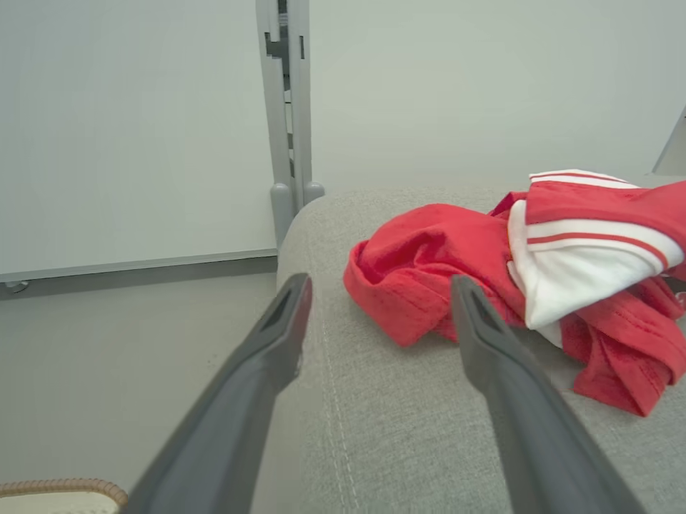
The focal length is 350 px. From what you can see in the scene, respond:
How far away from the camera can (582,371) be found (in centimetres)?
19.4

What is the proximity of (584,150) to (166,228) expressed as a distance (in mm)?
986

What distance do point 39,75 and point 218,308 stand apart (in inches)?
19.36

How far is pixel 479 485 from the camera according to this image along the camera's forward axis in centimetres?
17.3

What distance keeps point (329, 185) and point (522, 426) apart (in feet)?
2.351

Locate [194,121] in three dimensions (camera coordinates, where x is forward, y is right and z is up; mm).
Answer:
(631, -263, 241)

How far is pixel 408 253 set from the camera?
0.233 m

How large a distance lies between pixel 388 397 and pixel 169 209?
0.647 meters

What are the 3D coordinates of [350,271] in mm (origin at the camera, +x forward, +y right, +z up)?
(252, 6, -11)

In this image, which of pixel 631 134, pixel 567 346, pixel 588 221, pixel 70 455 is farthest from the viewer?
pixel 631 134

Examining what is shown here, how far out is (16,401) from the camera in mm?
585

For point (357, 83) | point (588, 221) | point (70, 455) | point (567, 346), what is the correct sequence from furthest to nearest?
point (357, 83), point (70, 455), point (567, 346), point (588, 221)

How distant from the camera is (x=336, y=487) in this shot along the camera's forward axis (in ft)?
0.659

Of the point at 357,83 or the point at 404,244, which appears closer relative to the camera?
the point at 404,244

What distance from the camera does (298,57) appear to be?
1.987ft

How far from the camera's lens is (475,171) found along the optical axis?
2.608 ft

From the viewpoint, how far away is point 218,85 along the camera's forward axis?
0.608m

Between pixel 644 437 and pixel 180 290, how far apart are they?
825 mm

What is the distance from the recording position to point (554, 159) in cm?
82.2

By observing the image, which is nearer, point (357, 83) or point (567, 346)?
point (567, 346)

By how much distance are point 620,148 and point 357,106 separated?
708 millimetres

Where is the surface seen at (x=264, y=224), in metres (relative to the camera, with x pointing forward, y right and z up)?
(0.777, -0.170, 0.071)
